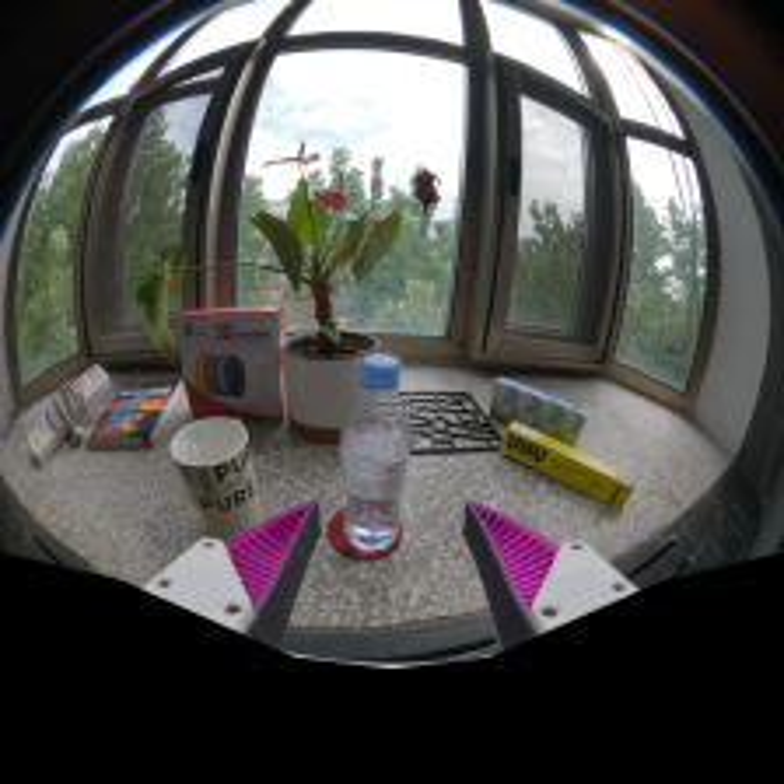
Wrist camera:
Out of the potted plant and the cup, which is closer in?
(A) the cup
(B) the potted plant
A

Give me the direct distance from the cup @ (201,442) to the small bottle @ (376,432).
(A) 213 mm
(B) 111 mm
A

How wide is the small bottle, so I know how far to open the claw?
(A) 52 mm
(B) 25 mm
A

